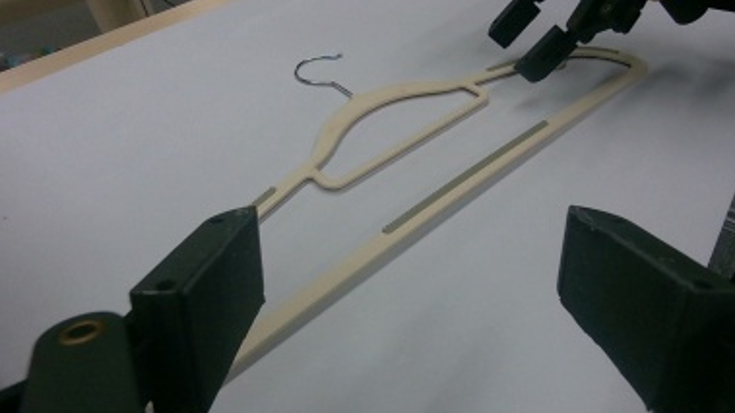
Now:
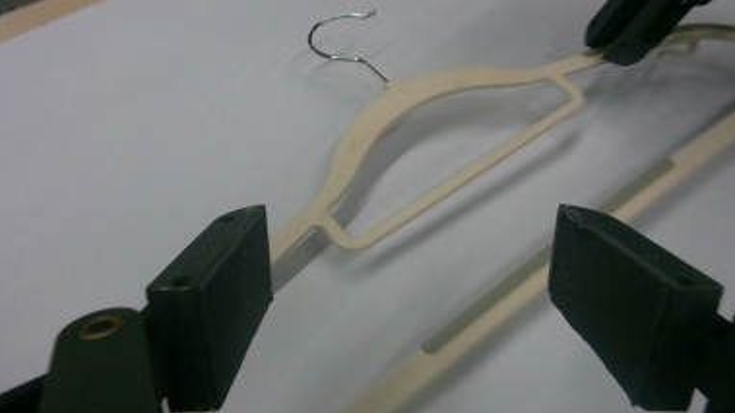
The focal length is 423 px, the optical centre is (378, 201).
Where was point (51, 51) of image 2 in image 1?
[128, 61]
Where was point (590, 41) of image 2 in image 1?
moved
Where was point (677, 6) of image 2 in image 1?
moved
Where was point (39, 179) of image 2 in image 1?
[126, 146]
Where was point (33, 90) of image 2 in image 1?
[117, 88]
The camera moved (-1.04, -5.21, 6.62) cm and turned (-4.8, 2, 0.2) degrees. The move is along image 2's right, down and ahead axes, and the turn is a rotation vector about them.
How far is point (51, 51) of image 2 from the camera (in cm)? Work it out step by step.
In image 1: (128, 61)
Lens distortion: small
With the camera's turn undone = (128, 61) rotated by (4.8, -2, -0.2) degrees = (98, 18)
Disparity in x = 98 - 51 = 47 px
Pixels from centre = 98 - 378 = -280 px
Depth = (focal length * move right - pixels from centre * move ahead) / disparity = (423 * (-1.04) - (-280) * 6.62) / 47 = (-439.92 - (-1853.6)) / 47 = 1413.68 / 47 = 30.1 cm
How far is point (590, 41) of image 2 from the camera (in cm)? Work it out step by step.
In image 1: it moved, so can't triangulate
Estimated depth ~ 24.5 cm
